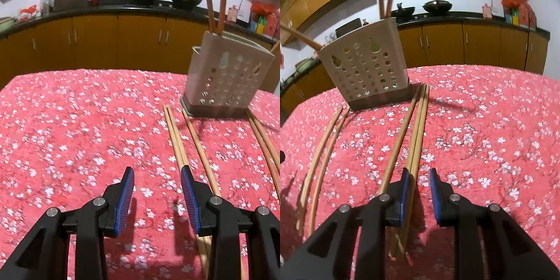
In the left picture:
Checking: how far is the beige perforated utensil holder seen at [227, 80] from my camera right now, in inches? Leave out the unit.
8.2
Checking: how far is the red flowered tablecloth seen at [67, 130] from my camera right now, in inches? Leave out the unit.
8.8
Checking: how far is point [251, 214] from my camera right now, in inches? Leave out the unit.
2.6
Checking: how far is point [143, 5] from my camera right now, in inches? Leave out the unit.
41.0
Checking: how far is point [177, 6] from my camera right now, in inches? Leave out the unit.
43.0
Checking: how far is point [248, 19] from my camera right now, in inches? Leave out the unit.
49.6
